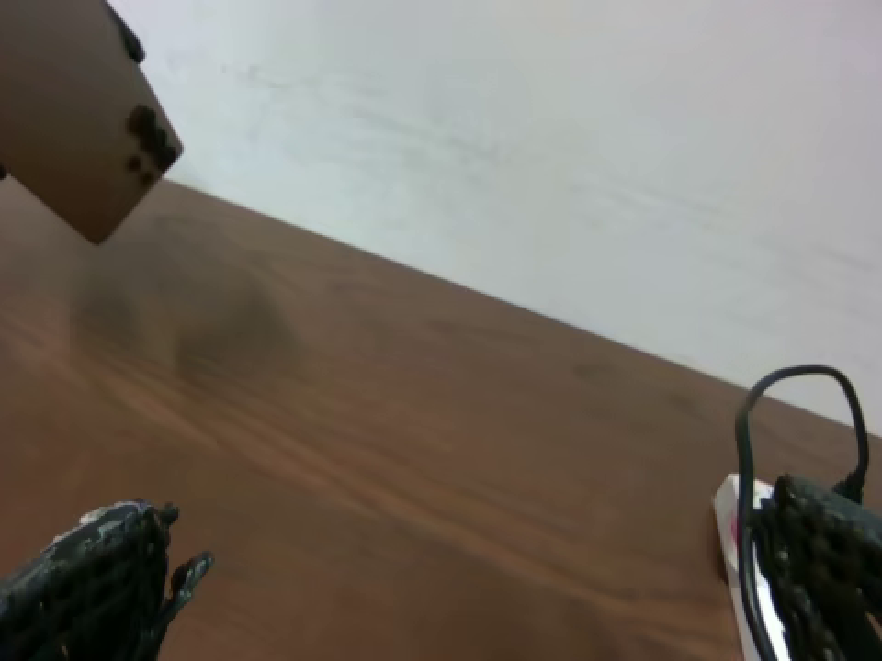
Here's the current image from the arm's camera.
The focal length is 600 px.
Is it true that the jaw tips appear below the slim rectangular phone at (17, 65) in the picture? yes
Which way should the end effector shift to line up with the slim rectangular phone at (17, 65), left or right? left
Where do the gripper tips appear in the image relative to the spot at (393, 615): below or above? above
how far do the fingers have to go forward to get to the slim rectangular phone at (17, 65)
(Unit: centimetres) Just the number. 17.8
